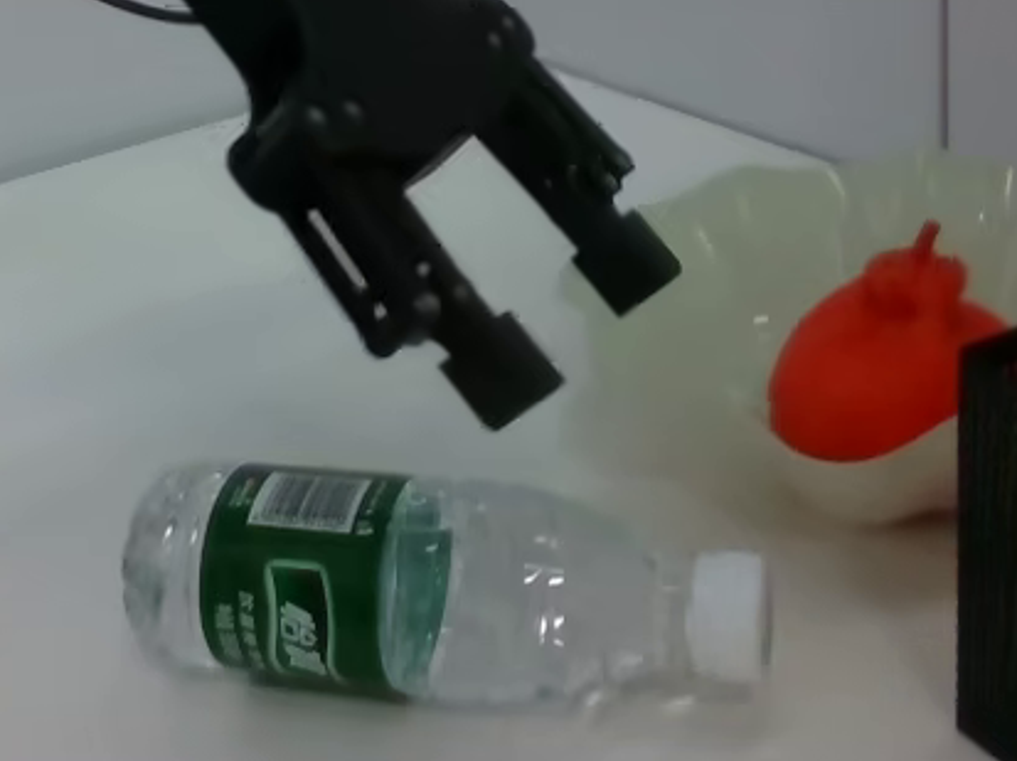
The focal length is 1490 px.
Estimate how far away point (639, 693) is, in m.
0.413
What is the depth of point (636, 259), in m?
0.387
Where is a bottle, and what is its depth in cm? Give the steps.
Location: (397, 587)
Edges: (123, 566), (768, 619)
Apparent size = sqrt((768 - 123)^2 + (619 - 566)^2) = 647 px
True size ≈ 18.1 cm
Distance from the camera = focal length * true size / apparent size = 1490 * 18.1 / 647 = 41.7 cm
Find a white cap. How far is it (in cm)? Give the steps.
Location: (725, 621)
Edges: (727, 552), (727, 683)
Apparent size = 683 - 552 = 131 px
True size ≈ 3.2 cm
Distance from the camera = focal length * true size / apparent size = 1490 * 3.2 / 131 = 36.4 cm
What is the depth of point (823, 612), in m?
0.435
